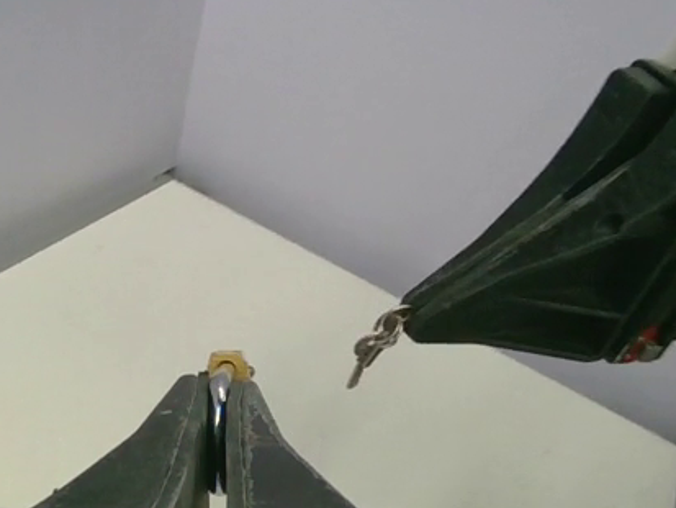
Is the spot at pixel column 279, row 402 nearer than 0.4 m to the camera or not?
nope
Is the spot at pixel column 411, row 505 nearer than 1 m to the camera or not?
yep
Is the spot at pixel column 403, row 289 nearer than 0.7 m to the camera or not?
nope
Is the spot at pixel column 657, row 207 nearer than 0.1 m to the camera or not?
nope
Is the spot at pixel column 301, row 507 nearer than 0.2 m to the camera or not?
yep
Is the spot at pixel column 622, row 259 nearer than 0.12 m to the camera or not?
nope
